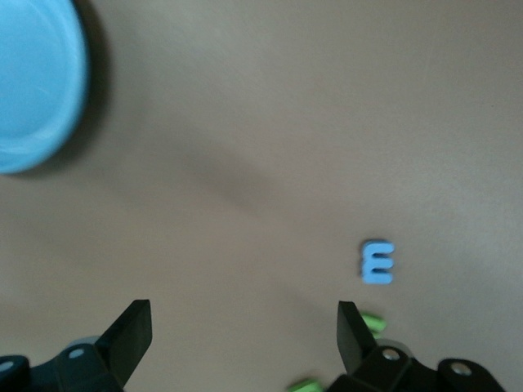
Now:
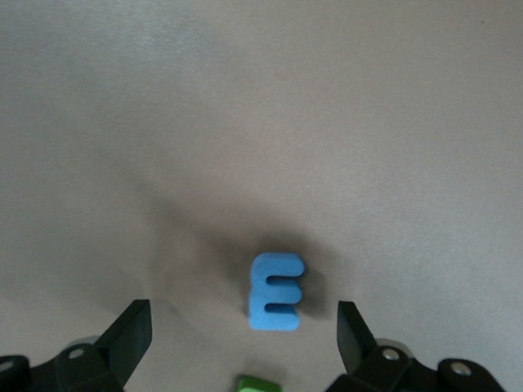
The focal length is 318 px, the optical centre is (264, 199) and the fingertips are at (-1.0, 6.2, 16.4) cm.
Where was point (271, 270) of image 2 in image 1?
[375, 250]
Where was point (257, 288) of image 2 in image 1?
[367, 260]
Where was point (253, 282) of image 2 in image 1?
[364, 257]
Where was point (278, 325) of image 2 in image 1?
[379, 280]
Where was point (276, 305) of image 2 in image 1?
[378, 269]
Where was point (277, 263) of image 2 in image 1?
[377, 246]
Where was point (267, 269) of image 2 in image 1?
[372, 250]
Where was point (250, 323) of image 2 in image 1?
[363, 280]
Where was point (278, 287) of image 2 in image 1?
[379, 259]
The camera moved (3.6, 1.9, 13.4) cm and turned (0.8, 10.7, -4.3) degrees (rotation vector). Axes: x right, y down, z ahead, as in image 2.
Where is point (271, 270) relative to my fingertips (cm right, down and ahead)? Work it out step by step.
Match in image 1: (375, 250)
Lens distortion: small
Corrected for the turn = (375, 250) rotated by (-0.8, -10.7, 4.3) degrees = (308, 258)
Disparity in x = 308 - 271 = 37 px
Pixels from centre = 308 - 264 = 44 px
Depth = (focal length * move right - pixels from centre * move ahead) / disparity = (318 * 3.6 - 44 * 13.4) / 37 = (1144.8 - 589.6) / 37 = 555.2 / 37 = 15.0 cm
Right of the camera = (x - centre x) * depth / focal length = (271 - 264) * 15.0 / 318 = 0.3 cm
Down from the camera = (y - centre y) * depth / focal length = (270 - 199) * 15.0 / 318 = 3.3 cm
Offset = (right, down, depth) - fingertips = (0.3, 3.3, 15.0) - (-1.0, 6.2, 16.4) = (1.3, -2.9, -1.4) cm
Would closing now pinch that exact spot? no
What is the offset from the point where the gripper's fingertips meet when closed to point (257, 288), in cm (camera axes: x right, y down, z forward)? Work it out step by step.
Match in image 1: (367, 260)
Lens distortion: small
Corrected for the turn = (367, 260) rotated by (-0.8, -10.7, 4.3) degrees = (300, 267)
Disparity in x = 300 - 257 = 43 px
Pixels from centre = 300 - 264 = 36 px
Depth = (focal length * move right - pixels from centre * move ahead) / disparity = (318 * 3.6 - 36 * 13.4) / 43 = (1144.8 - 482.4) / 43 = 662.4 / 43 = 15.4 cm
Right of the camera = (x - centre x) * depth / focal length = (257 - 264) * 15.4 / 318 = -0.3 cm
Down from the camera = (y - centre y) * depth / focal length = (288 - 199) * 15.4 / 318 = 4.3 cm
Offset = (right, down, depth) - fingertips = (-0.3, 4.3, 15.4) - (-1.0, 6.2, 16.4) = (0.7, -1.9, -1.0) cm
Would closing now pinch that exact spot? no
